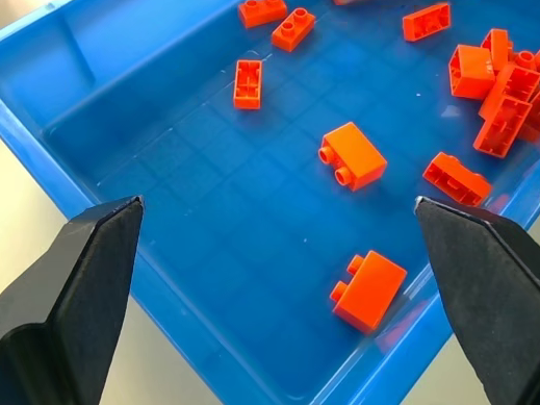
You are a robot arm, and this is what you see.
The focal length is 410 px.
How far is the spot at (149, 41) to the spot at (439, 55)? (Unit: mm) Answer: 178 mm
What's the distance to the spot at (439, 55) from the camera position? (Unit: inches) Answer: 10.0 in
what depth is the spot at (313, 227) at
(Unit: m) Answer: 0.205 m
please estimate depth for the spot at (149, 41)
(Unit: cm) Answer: 24.5 cm
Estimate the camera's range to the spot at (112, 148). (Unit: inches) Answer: 8.8 in
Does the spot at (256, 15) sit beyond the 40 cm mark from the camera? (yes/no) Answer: No
